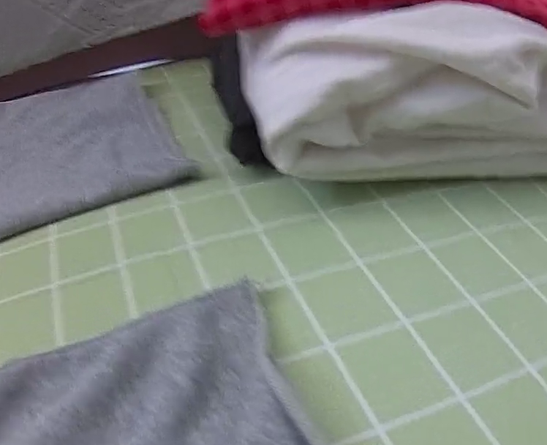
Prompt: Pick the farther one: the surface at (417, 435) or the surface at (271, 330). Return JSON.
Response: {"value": "surface at (271, 330)"}

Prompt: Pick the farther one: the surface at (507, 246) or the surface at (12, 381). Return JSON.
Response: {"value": "surface at (507, 246)"}

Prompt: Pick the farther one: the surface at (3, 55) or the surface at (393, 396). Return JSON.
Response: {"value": "surface at (3, 55)"}

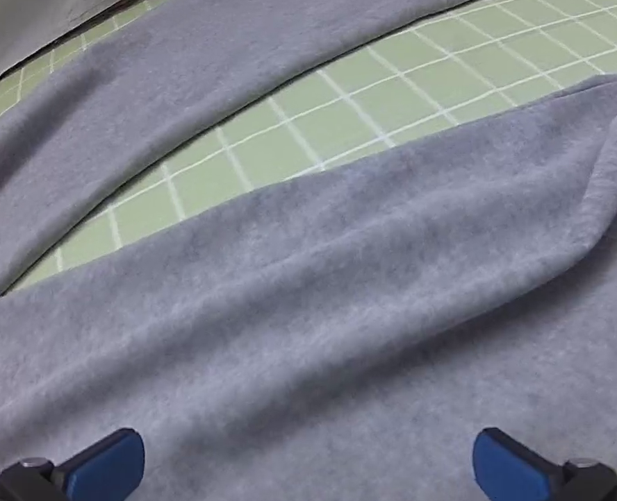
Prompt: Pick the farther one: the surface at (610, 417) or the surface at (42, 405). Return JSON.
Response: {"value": "surface at (42, 405)"}

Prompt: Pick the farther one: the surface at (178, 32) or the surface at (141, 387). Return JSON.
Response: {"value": "surface at (178, 32)"}

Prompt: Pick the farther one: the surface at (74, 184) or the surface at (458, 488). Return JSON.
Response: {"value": "surface at (74, 184)"}

